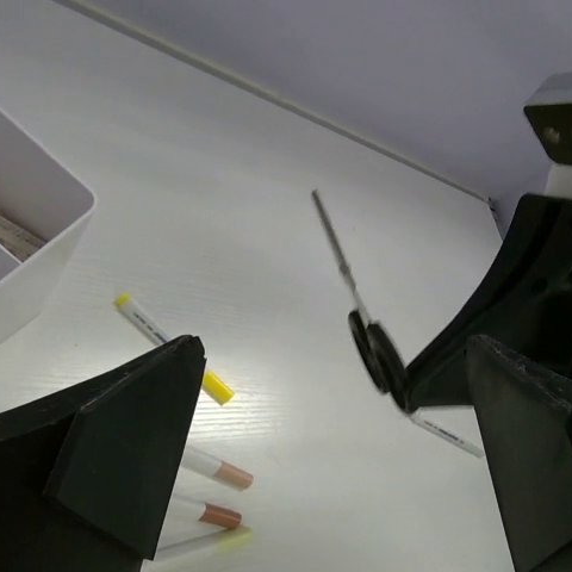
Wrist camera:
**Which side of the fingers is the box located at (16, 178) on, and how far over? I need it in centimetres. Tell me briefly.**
Should be 18.6 centimetres left.

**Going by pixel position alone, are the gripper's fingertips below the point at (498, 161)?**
Yes.

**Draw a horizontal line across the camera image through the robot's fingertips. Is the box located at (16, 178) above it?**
Yes.

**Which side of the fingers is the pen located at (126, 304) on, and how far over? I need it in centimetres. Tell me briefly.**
Should be 17.6 centimetres left.

